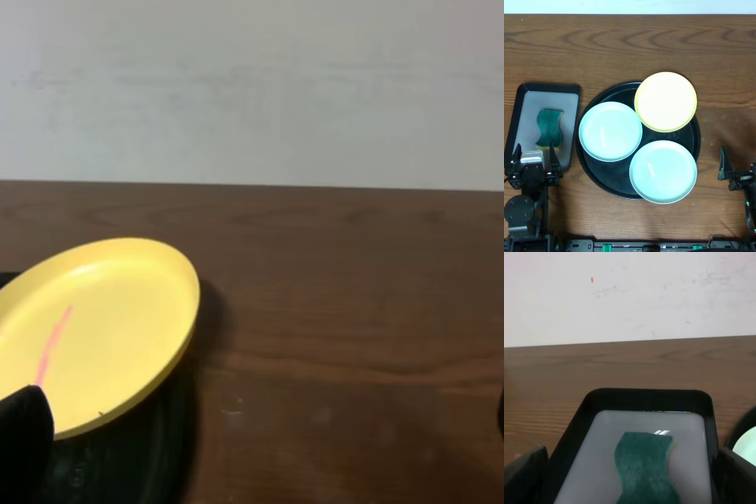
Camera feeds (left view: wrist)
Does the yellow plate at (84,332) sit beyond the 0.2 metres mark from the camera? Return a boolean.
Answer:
True
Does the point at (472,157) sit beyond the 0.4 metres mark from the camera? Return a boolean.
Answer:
True
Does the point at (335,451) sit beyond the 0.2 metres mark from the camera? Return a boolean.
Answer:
True
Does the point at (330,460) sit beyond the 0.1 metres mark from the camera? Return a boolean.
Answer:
True
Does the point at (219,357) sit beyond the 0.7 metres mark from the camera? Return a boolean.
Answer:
False
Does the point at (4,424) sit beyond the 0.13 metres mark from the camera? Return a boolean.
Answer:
False
